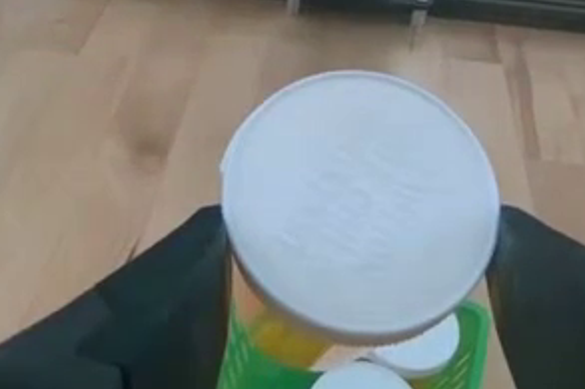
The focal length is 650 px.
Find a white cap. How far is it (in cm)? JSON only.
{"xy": [360, 196], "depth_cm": 10.3}
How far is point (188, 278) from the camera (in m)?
0.081
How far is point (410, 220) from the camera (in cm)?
10.2
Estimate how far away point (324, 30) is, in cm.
53.9
